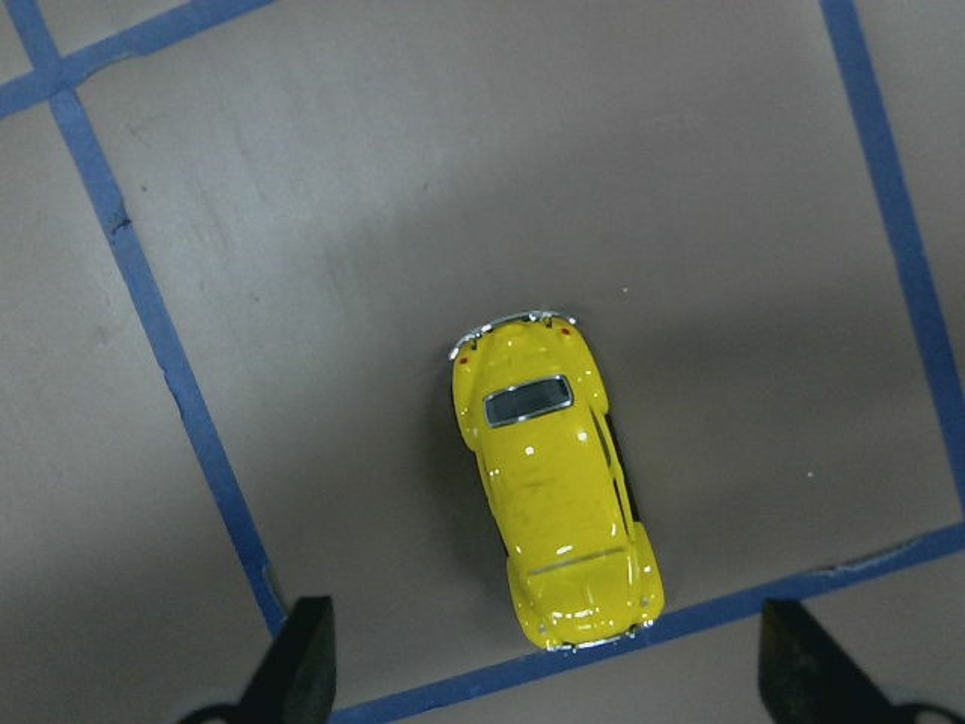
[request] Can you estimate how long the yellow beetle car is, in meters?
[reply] Approximately 0.106 m.
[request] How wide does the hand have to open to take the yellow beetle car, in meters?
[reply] 0.040 m
